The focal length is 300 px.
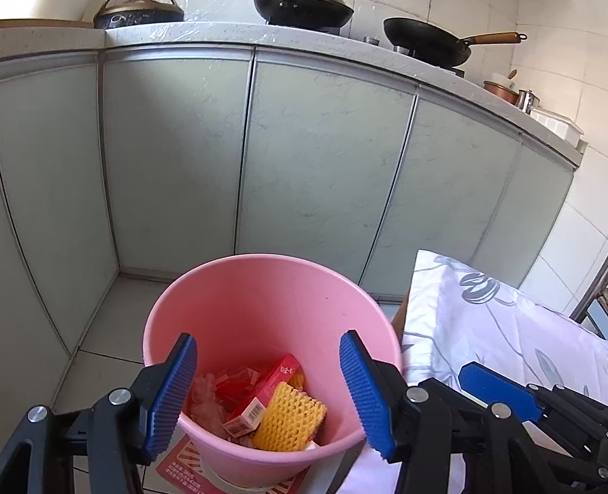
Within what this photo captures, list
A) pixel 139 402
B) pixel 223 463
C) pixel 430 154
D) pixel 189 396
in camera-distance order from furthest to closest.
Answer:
1. pixel 430 154
2. pixel 189 396
3. pixel 223 463
4. pixel 139 402

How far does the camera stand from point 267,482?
270 millimetres

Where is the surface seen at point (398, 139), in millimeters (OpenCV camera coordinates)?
(241, -272, 704)

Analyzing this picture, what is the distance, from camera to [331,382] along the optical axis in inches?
13.93

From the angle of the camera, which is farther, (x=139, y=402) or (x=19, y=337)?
(x=19, y=337)

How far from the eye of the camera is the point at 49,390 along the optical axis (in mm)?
426

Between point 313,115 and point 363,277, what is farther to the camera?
point 363,277

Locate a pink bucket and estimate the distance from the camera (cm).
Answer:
(273, 302), 35.4 cm

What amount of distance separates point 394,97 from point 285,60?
0.268m

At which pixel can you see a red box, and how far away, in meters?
[234, 492], 0.286 meters

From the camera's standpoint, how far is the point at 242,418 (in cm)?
27.1

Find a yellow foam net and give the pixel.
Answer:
(290, 417)

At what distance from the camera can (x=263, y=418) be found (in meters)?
0.284

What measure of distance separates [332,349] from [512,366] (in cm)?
22.9

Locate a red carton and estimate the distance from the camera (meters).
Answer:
(268,395), 0.312 meters

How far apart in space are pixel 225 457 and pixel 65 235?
59.8cm

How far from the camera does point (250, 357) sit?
1.241 feet

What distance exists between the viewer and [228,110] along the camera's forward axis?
2.067 feet

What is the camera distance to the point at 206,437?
0.509 feet

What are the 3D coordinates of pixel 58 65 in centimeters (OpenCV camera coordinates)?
(-45.8, -36.8, 35.7)

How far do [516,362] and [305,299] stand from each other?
27.6cm
